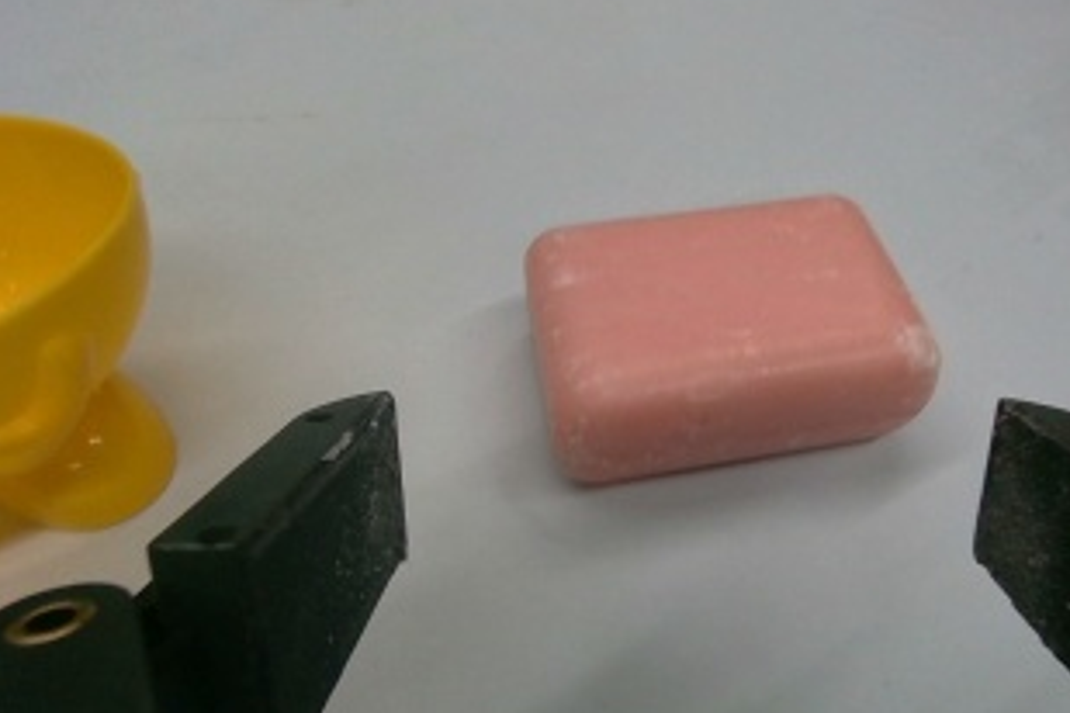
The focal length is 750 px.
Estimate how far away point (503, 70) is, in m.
0.243
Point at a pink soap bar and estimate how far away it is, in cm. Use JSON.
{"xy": [735, 347], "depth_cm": 13.9}
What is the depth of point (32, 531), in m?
0.146
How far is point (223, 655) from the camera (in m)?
0.062
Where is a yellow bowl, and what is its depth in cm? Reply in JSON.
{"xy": [19, 417], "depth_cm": 11.5}
